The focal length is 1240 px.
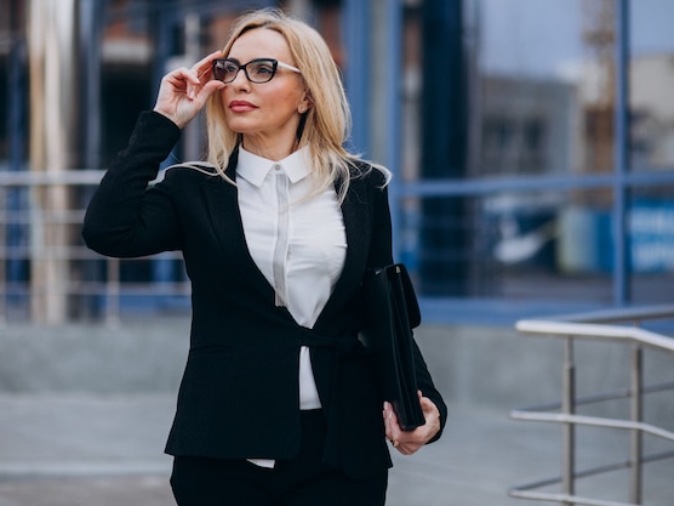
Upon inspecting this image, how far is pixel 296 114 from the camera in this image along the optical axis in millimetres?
2829

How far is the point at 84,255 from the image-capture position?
9591 mm

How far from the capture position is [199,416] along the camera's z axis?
2.62 meters

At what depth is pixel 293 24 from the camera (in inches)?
110

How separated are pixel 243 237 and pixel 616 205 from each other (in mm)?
5731

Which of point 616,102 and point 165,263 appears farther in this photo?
point 165,263

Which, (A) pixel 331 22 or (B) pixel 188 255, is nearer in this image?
(B) pixel 188 255

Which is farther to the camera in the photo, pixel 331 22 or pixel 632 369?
pixel 331 22

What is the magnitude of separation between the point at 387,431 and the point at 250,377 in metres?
0.32

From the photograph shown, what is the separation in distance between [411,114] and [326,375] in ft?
24.7

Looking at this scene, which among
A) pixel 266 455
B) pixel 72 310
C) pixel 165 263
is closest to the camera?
pixel 266 455

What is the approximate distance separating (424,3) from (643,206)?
94.1 inches

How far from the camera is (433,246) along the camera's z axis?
33.4 feet

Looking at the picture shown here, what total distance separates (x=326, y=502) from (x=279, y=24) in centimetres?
105

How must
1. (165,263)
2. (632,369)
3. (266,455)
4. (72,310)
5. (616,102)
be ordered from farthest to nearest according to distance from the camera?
(165,263) > (72,310) > (616,102) > (632,369) > (266,455)

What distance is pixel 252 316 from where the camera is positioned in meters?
2.65

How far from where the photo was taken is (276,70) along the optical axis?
2.72m

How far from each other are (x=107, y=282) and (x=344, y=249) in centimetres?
982

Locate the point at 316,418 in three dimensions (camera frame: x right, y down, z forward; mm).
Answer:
(-43, 351, 2648)

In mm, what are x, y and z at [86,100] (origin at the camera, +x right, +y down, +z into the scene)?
(-1992, -1216, 9887)

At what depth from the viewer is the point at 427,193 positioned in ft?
30.1

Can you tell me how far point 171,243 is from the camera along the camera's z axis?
107 inches

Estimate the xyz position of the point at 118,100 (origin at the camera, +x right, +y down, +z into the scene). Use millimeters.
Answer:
(-2355, -1644, 13376)
